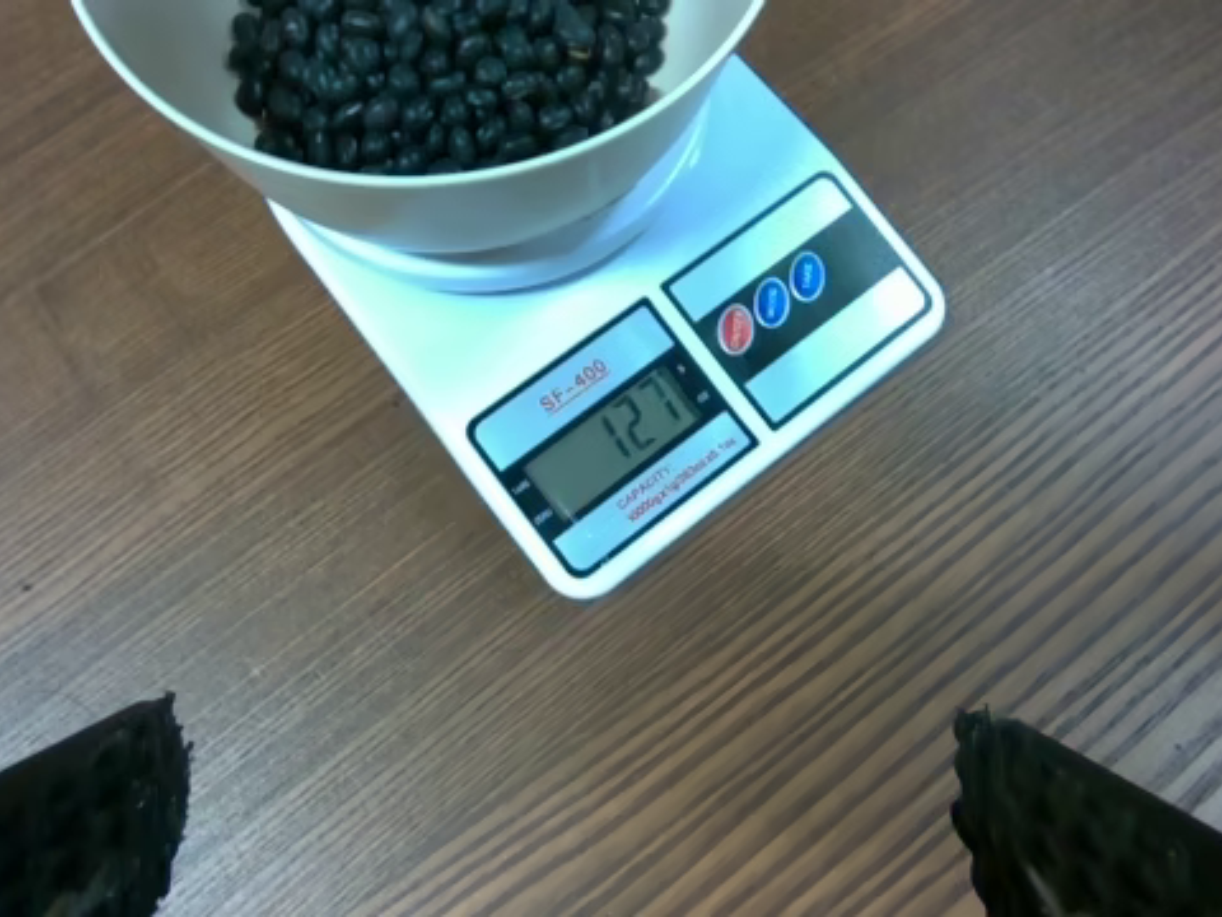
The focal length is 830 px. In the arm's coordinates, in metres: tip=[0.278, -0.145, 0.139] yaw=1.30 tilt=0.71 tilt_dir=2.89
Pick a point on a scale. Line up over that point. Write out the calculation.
Scale: at (793, 284)
Going straight down, the gripper lands at: (593, 707)
Gap right in the picture: about 0.060 m
Gap up in the picture: about 0.126 m
Picture right, in the arm's axes = (cos(yaw), sin(yaw)) = (cos(1.30), sin(1.30)) = (0.267, 0.964)
Picture up, in the arm's axes = (-sin(yaw), cos(yaw)) = (-0.964, 0.267)
Move = gap right * picture right + gap up * picture up = 0.060 * (0.267, 0.964) + 0.126 * (-0.964, 0.267) = (-0.105, 0.091) m
Target = tip + move = (0.278, -0.145) + (-0.105, 0.091) = (0.173, -0.054) m
Length of the move = sqrt((-0.105)^2 + 0.091^2) = 0.139 m
Lined up to begin with (within 0.02 m)? 0.139 >= 0.02, so no
